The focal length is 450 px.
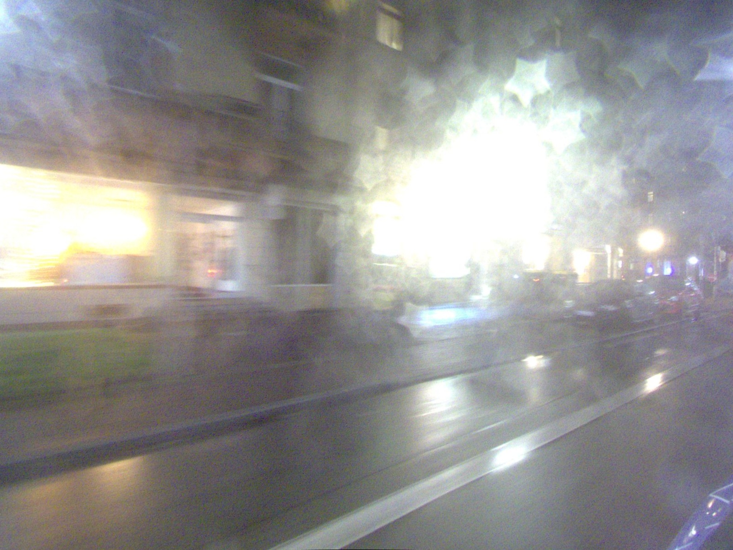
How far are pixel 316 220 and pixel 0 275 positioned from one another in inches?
310

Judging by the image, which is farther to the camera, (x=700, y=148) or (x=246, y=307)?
(x=700, y=148)

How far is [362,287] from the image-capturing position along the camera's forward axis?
14853 mm

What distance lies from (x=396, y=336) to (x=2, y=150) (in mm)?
8666

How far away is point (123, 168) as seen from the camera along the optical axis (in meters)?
10.3

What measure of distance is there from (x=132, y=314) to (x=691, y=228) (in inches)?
1963

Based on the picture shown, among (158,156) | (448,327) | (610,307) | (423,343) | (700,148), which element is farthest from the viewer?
(700,148)

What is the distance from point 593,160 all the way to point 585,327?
1554cm

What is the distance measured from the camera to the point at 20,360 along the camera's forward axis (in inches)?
217

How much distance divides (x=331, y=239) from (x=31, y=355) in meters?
9.52

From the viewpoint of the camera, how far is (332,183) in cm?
1294

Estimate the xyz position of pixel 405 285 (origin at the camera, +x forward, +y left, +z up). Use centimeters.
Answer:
(1133, -97, -26)

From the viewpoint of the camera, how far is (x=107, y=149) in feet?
30.6

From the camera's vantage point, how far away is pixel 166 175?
10900 mm

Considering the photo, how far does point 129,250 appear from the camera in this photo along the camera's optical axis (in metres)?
15.4

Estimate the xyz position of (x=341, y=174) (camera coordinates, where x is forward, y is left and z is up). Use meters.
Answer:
(14.24, 0.81, 3.03)

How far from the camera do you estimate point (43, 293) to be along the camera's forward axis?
30.8 ft

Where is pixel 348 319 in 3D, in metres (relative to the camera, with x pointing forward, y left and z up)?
(11.82, 0.47, -1.10)

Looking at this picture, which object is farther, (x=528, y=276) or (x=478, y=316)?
(x=528, y=276)

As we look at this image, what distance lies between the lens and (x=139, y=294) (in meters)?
10.6

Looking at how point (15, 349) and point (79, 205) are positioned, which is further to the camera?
point (79, 205)

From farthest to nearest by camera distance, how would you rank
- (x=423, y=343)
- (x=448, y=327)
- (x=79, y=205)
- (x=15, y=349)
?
1. (x=79, y=205)
2. (x=448, y=327)
3. (x=423, y=343)
4. (x=15, y=349)

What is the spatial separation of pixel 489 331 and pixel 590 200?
17722mm
